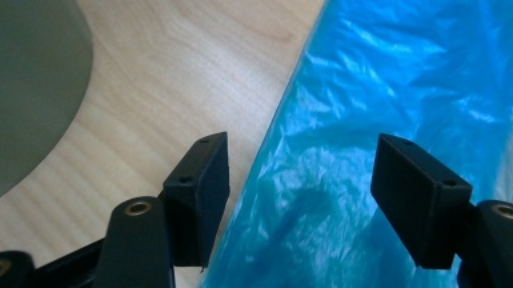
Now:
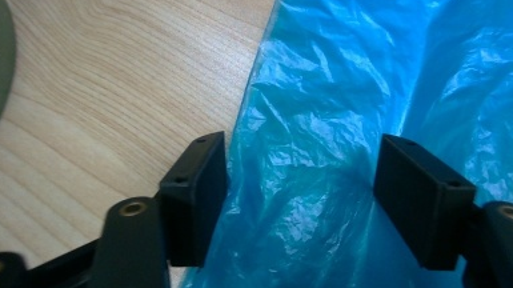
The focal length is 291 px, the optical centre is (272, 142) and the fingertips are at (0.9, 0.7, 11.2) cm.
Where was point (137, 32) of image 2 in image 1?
[195, 62]
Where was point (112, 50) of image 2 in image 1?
[172, 74]
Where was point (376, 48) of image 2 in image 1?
[379, 99]
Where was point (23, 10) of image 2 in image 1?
[101, 32]
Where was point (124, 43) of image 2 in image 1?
[183, 70]
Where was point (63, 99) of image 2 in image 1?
[126, 110]
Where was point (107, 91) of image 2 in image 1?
[164, 108]
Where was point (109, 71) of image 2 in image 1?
[168, 92]
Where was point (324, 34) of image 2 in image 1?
[338, 83]
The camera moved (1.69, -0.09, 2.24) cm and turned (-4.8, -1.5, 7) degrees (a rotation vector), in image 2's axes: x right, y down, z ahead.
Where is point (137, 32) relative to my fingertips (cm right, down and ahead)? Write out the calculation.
Match in image 1: (195, 62)
Lens distortion: small
With the camera's turn undone = (195, 62) rotated by (4.8, 1.5, -7) degrees = (190, 46)
Parallax in x = 190 - 137 = 53 px
Pixels from centre = 190 - 272 = -82 px
Depth = (focal length * move right - pixels from centre * move ahead) / parallax = (291 * 1.69 - (-82) * 2.24) / 53 = (491.79 - (-183.68)) / 53 = 675.47 / 53 = 12.7 cm
Right of the camera = (x - centre x) * depth / focal length = (137 - 272) * 12.7 / 291 = -5.9 cm
Down from the camera = (y - centre y) * depth / focal length = (32 - 142) * 12.7 / 291 = -4.8 cm
Offset = (right, down, depth) - fingertips = (-5.9, -4.8, 12.7) - (0.9, 0.7, 11.2) = (-6.8, -5.5, 1.5) cm
Between the fingers? no
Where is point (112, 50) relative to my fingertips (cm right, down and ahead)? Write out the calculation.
Match in image 1: (172, 74)
Lens distortion: small
With the camera's turn undone = (172, 74) rotated by (4.8, 1.5, -7) degrees = (169, 61)
Parallax in x = 169 - 112 = 57 px
Pixels from centre = 169 - 272 = -103 px
Depth = (focal length * move right - pixels from centre * move ahead) / parallax = (291 * 1.69 - (-103) * 2.24) / 57 = (491.79 - (-230.72)) / 57 = 722.51 / 57 = 12.7 cm
Right of the camera = (x - centre x) * depth / focal length = (112 - 272) * 12.7 / 291 = -7.0 cm
Down from the camera = (y - centre y) * depth / focal length = (50 - 142) * 12.7 / 291 = -4.0 cm
Offset = (right, down, depth) - fingertips = (-7.0, -4.0, 12.7) - (0.9, 0.7, 11.2) = (-7.9, -4.7, 1.5) cm
Between the fingers? no
